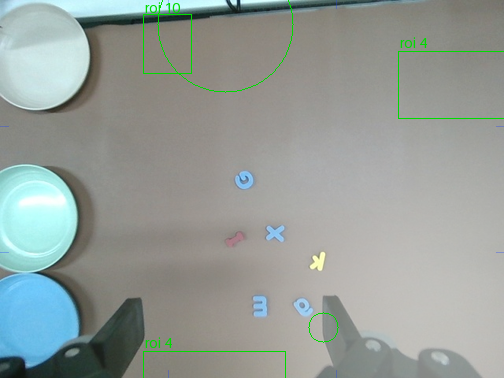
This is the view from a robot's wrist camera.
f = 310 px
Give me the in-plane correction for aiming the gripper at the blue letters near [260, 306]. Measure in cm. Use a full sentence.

Before approaching the blue letters near [260, 306], the arm must first move 2.7 centimeters to the right and 19.1 centimeters down.

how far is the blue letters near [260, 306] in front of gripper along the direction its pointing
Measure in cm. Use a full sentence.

The remaining forward travel before the fingers are even with the blue letters near [260, 306] is 35.9 centimeters.

